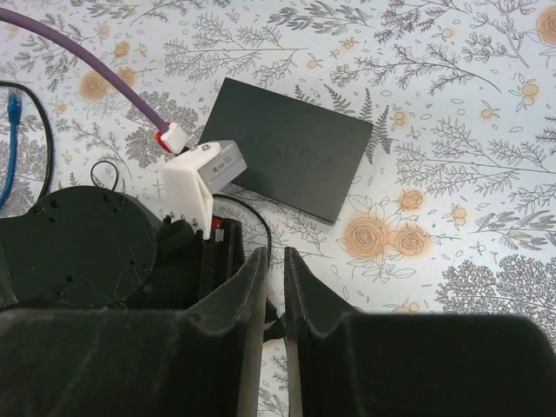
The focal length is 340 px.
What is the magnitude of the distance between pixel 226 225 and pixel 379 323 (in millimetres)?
231

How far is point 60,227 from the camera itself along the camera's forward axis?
156 mm

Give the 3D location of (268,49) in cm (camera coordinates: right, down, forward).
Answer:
(-1.0, -17.7, 36.8)

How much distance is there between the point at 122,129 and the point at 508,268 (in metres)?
0.427

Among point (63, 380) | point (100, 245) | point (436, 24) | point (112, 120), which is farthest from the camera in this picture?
point (112, 120)

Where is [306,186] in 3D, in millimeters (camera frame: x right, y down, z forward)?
(26, -24, 322)

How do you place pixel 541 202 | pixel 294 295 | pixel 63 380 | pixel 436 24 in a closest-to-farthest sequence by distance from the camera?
pixel 63 380
pixel 294 295
pixel 541 202
pixel 436 24

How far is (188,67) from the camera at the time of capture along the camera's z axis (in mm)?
387

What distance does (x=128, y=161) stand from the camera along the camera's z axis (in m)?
0.393

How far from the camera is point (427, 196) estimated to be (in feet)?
1.058

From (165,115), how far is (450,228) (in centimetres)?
32.3

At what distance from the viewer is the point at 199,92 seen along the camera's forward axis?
381 mm

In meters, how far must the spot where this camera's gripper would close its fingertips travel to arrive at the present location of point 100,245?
0.083

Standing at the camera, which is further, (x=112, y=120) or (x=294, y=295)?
(x=112, y=120)

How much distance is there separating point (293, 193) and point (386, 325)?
0.292 metres

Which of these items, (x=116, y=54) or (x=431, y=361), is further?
(x=116, y=54)

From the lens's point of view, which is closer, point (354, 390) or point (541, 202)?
point (354, 390)

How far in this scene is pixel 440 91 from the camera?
1.076ft

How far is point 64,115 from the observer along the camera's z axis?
0.417 metres

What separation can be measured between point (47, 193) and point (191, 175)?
0.951ft

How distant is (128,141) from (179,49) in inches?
4.76

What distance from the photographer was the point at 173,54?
0.392 m

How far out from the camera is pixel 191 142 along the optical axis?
378mm

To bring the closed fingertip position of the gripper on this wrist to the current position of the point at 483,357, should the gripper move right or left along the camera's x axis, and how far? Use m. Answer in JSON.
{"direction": "right", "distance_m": 0.020}

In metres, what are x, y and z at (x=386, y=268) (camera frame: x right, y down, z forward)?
(0.103, 0.054, 0.325)

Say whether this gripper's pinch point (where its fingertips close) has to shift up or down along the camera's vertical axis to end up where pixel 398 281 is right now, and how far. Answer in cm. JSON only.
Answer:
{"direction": "down", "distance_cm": 4.7}

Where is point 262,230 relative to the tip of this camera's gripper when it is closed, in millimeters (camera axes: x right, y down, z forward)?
(-15, 0, 204)
